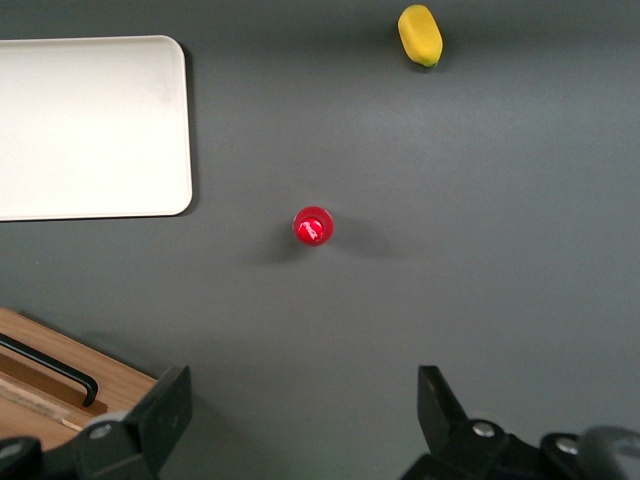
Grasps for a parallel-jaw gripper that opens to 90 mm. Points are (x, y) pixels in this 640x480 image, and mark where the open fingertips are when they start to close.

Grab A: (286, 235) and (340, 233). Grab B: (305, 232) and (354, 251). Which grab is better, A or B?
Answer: A

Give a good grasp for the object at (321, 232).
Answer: [[289, 218], [339, 236]]

